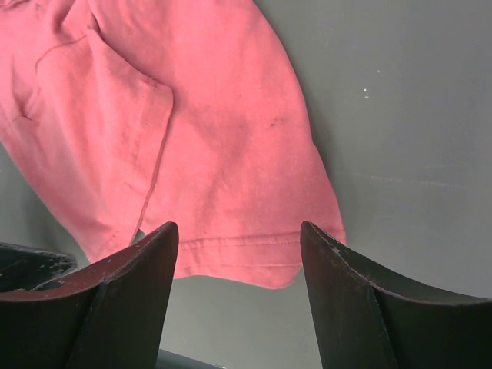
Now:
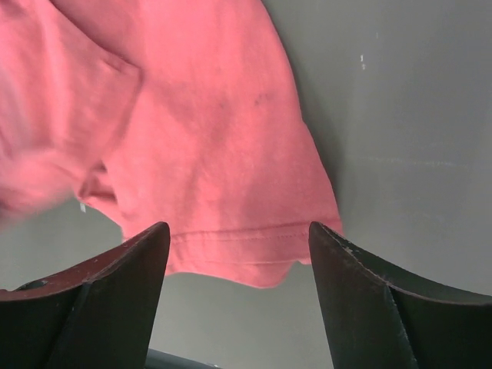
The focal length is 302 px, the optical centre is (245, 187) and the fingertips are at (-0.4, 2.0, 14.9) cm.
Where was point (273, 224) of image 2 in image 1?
[284, 232]
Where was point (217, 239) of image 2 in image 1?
[232, 244]
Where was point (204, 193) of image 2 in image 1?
[223, 203]
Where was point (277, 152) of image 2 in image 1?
[289, 169]
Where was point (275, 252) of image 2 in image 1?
[286, 256]
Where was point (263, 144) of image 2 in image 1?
[277, 161]
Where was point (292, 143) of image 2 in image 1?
[303, 161]
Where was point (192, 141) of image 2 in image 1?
[213, 156]
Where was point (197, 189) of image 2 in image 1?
[216, 199]
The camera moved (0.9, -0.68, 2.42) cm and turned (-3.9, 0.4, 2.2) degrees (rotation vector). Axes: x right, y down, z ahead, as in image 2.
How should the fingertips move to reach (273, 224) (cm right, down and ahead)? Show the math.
Match in image 1: (284, 232)
Lens distortion: small
With the camera's turn undone = (284, 232) rotated by (3.9, -0.4, -2.2) degrees = (283, 210)
Disparity in y = 210 - 224 = -14 px
Pixels from centre = 210 - 187 = 23 px
Depth = (focal length × move down - pixels from centre × move ahead) / disparity = (302 × (-0.68) - 23 × 2.42) / (-14) = (-205.36 - 55.66) / (-14) = -261.02 / (-14) = 18.6 cm
Right of the camera = (x - centre x) × depth / focal length = (273 - 245) × 18.6 / 302 = 1.7 cm
Down from the camera = (y - centre y) × depth / focal length = (224 - 187) × 18.6 / 302 = 2.3 cm
From the fingertips = (right, down, depth) - fingertips = (1.7, 2.3, 18.6) - (-0.4, 2.0, 14.9) = (2.1, 0.3, 3.7) cm
Would the fingertips close on that exact spot? no
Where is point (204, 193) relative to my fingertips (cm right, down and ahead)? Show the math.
Match in image 1: (223, 203)
Lens distortion: small
With the camera's turn undone = (223, 203) rotated by (3.9, -0.4, -2.2) degrees = (221, 183)
Disparity in x = 221 - 204 = 17 px
Pixels from centre = 221 - 245 = -24 px
Depth = (focal length × move right - pixels from centre × move ahead) / disparity = (302 × 0.9 - (-24) × 2.42) / 17 = (271.8 - (-58.08)) / 17 = 329.88 / 17 = 19.4 cm
Right of the camera = (x - centre x) × depth / focal length = (204 - 245) × 19.4 / 302 = -2.6 cm
Down from the camera = (y - centre y) × depth / focal length = (193 - 187) × 19.4 / 302 = 0.4 cm
From the fingertips = (right, down, depth) - fingertips = (-2.6, 0.4, 19.4) - (-0.4, 2.0, 14.9) = (-2.2, -1.6, 4.5) cm
Would the fingertips close on that exact spot? no
